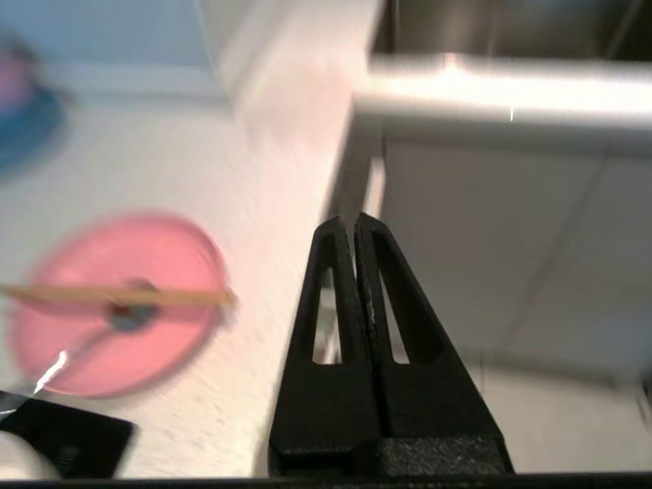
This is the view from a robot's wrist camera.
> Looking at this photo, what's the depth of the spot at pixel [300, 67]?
approximately 0.703 metres
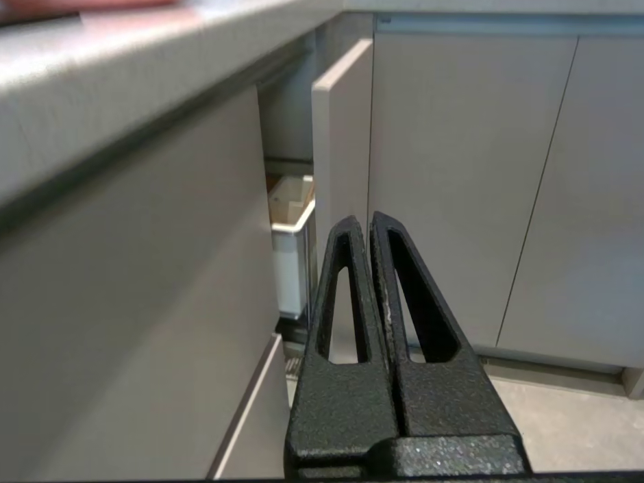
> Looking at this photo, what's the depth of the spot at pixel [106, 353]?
approximately 0.286 metres
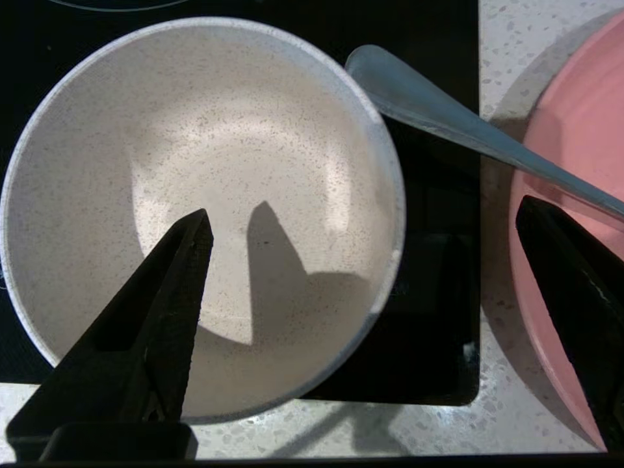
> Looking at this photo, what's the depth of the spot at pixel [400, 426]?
approximately 0.157 metres
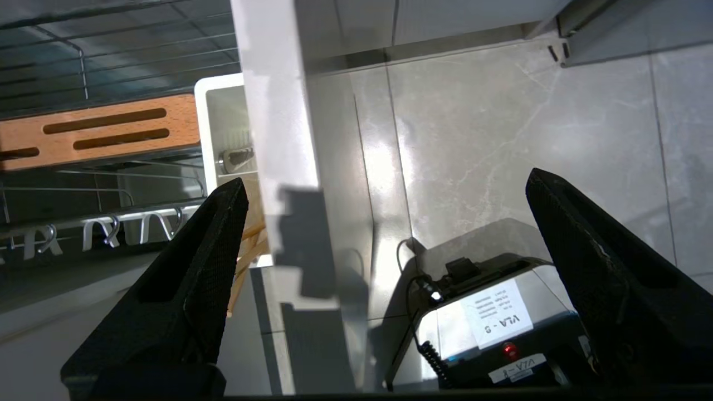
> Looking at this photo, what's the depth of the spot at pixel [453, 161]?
approximately 0.846 metres
